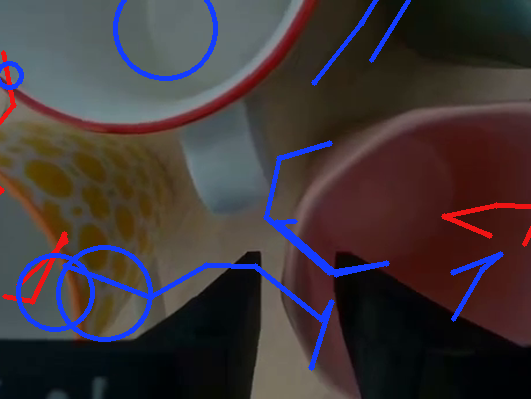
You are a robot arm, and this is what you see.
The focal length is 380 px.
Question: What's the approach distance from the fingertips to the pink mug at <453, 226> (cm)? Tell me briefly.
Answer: 5.4 cm forward.

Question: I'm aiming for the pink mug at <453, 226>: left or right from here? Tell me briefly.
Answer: right

